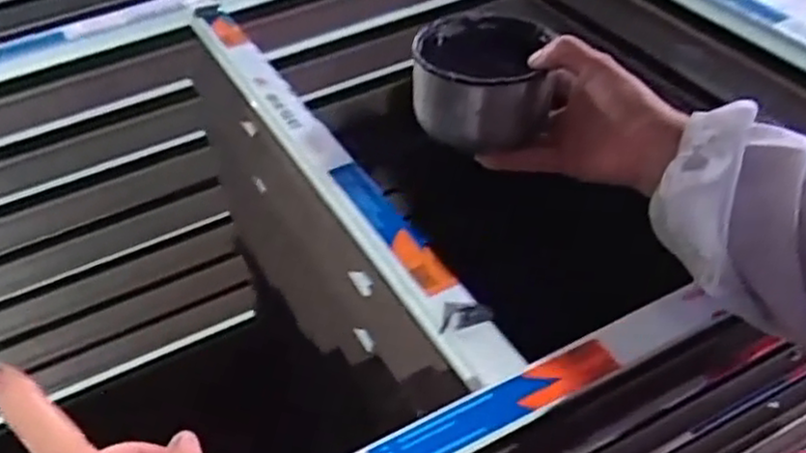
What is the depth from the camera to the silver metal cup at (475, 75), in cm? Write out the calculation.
Opposite edges: (411, 79), (555, 79)
Actual size parallel to the image plane ≈ 10.9 cm
Size in pixels = 555 - 411 = 144 px
Focal length ≈ 740 px
Distance from the camera = focal length × actual size / size in pixels = 740 × 10.9 / 144 = 56.0 cm
